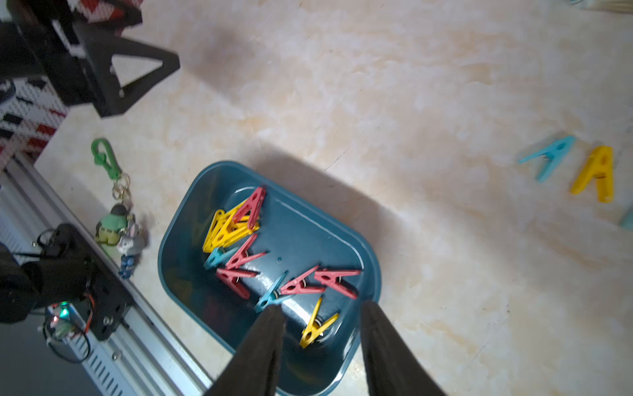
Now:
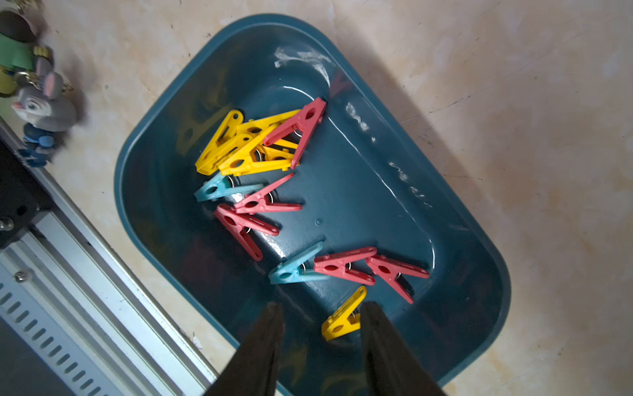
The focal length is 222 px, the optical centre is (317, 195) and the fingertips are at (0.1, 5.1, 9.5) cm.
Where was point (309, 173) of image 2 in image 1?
[267, 231]
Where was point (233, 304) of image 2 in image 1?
[235, 332]
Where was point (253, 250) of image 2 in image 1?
[242, 292]
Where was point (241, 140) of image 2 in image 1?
[221, 224]
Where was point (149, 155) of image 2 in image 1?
[174, 247]
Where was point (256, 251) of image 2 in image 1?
[244, 292]
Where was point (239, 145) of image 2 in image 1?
[221, 227]
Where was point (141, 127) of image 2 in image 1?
[168, 233]
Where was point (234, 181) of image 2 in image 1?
[224, 250]
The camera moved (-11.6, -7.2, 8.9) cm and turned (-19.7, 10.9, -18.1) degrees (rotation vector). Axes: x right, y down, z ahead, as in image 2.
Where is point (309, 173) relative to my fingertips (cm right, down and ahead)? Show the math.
Same point in image 1: (267, 231)
Lens distortion: small
Without the rotation = (267, 231) rotated by (19.7, -10.9, 18.1) degrees = (222, 129)
Parallax in x = 222 - 309 = -87 px
Pixels from centre = 222 - 317 = -95 px
Depth = (focal length * move right - pixels from centre * move ahead) / parallax = (222 * (-11.6) - (-95) * 8.9) / (-87) = (-2575.2 - (-845.5)) / (-87) = -1729.7 / (-87) = 19.9 cm
Right of the camera = (x - centre x) * depth / focal length = (309 - 317) * 19.9 / 222 = -0.7 cm
Down from the camera = (y - centre y) * depth / focal length = (173 - 195) * 19.9 / 222 = -2.0 cm
Offset = (right, down, depth) - fingertips = (-0.7, -2.0, 19.9) - (0.1, 5.1, 9.5) = (-0.8, -7.1, 10.4) cm
Between the fingers? no
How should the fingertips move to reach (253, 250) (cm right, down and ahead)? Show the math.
Same point in image 1: (242, 292)
Lens distortion: small
Without the rotation = (242, 292) rotated by (19.7, -10.9, 18.1) degrees = (183, 181)
Parallax in x = 183 - 253 = -70 px
Pixels from centre = 183 - 317 = -134 px
Depth = (focal length * move right - pixels from centre * move ahead) / parallax = (222 * (-11.6) - (-134) * 8.9) / (-70) = (-2575.2 - (-1192.6)) / (-70) = -1382.6 / (-70) = 19.8 cm
Right of the camera ~ -5.7 cm
Down from the camera ~ 4.6 cm
Offset = (right, down, depth) - fingertips = (-5.7, 4.6, 19.8) - (0.1, 5.1, 9.5) = (-5.8, -0.5, 10.3) cm
Between the fingers? no
